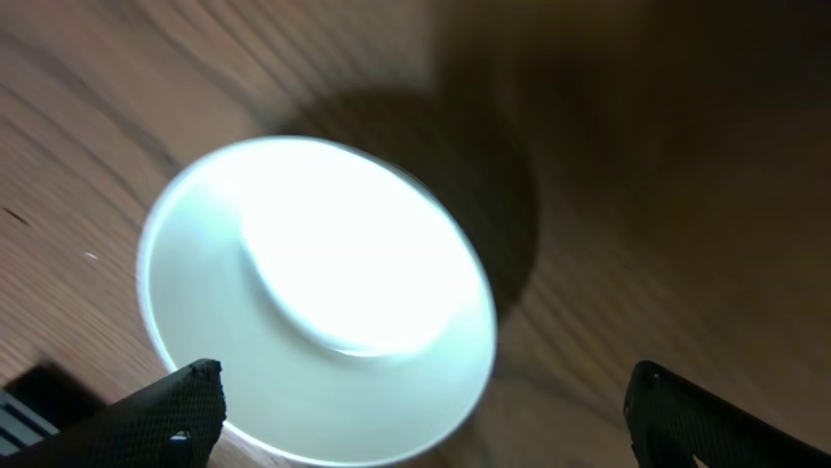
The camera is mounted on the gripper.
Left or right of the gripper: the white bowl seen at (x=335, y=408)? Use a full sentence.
Horizontally, the white bowl is offset from the gripper to the left.

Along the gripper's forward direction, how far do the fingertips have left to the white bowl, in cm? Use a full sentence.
The white bowl lies ahead of the gripper tips, along the gripper axis, by 5.4 cm.

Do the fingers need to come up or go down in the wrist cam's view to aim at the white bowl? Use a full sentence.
To be aimed dead at the white bowl, I should move in my camera view down.

